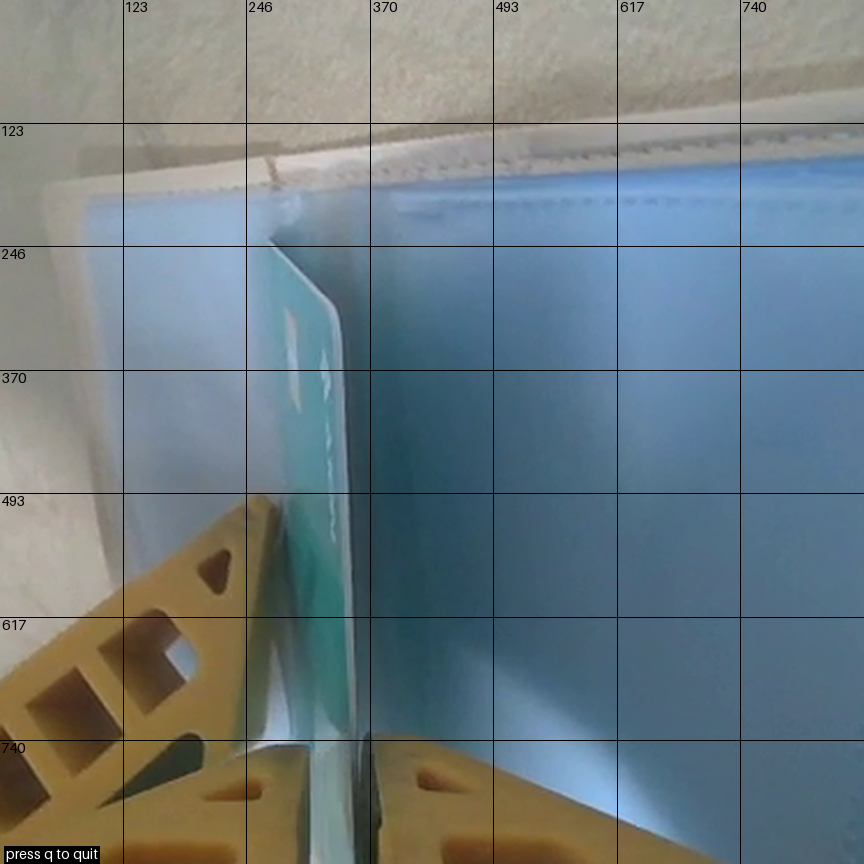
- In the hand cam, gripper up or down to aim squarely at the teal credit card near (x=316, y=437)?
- up
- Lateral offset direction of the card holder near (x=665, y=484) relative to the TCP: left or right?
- right
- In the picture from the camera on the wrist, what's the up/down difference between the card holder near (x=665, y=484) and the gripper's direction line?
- up: 0.032m
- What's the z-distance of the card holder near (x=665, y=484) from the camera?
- 0.085m
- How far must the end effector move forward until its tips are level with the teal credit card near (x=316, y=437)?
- 0.029m
